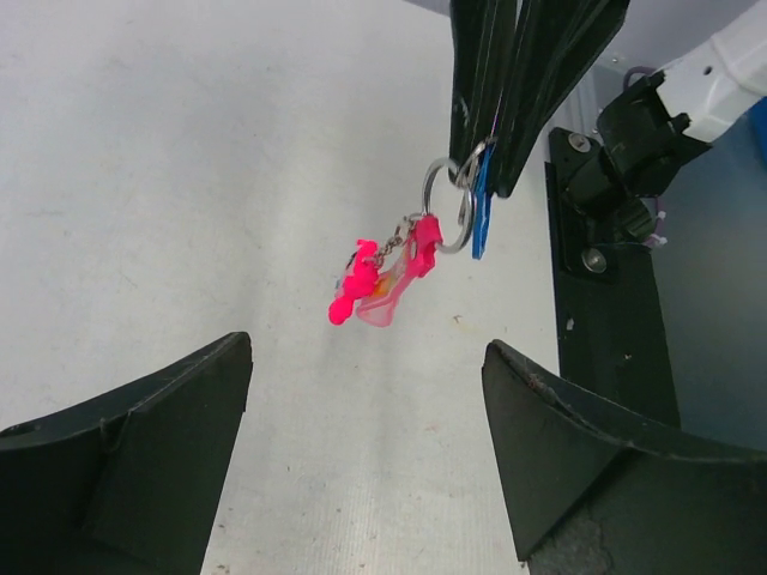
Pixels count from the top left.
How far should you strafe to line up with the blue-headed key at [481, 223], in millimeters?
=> 40mm to the right
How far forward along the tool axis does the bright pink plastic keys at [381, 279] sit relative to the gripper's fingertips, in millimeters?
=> 71mm
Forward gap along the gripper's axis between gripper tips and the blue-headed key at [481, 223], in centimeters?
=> 4.4cm
